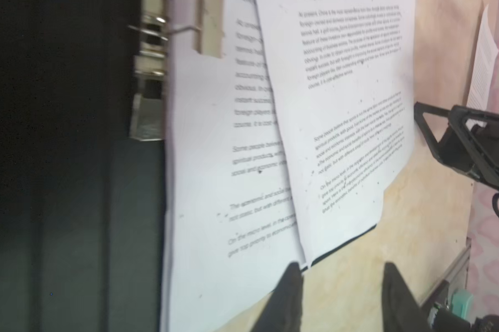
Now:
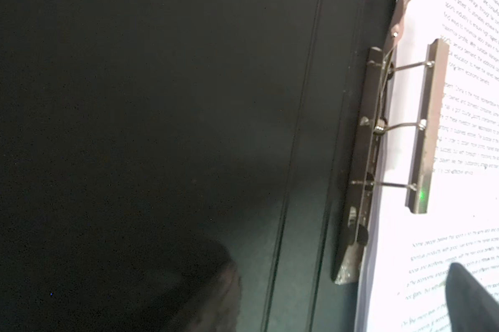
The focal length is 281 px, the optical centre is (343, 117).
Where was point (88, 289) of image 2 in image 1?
out of view
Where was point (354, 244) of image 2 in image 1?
[151, 98]
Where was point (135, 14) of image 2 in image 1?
out of view
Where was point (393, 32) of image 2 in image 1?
out of view
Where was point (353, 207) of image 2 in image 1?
[140, 57]
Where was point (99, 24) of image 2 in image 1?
out of view
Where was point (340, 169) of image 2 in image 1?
[116, 15]
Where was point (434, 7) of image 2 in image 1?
out of view
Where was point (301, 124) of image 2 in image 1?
out of view
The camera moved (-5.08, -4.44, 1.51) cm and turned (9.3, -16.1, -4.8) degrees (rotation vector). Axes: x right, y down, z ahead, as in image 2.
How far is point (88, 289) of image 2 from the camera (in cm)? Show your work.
Same point in image 1: out of view, so can't triangulate
Estimated depth ≈ 7.4 cm
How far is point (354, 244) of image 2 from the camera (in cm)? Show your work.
Same point in image 1: (151, 98)
Lens distortion: small, but non-square pixels can throw off triangulation
Estimated depth ≈ 12.3 cm
